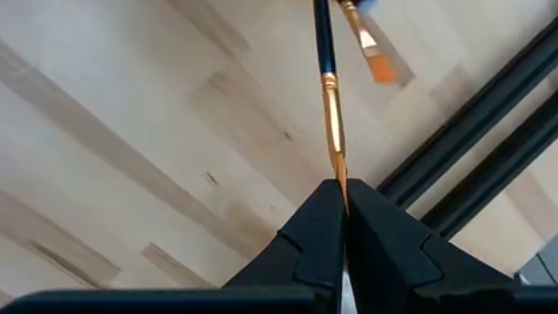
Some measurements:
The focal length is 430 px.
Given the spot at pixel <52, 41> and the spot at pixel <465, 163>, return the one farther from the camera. The farther one is the spot at pixel <465, 163>.
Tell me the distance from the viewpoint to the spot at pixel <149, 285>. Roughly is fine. I'd estimate 13 in.
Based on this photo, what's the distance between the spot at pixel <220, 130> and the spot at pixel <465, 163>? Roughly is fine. It's about 8 in.
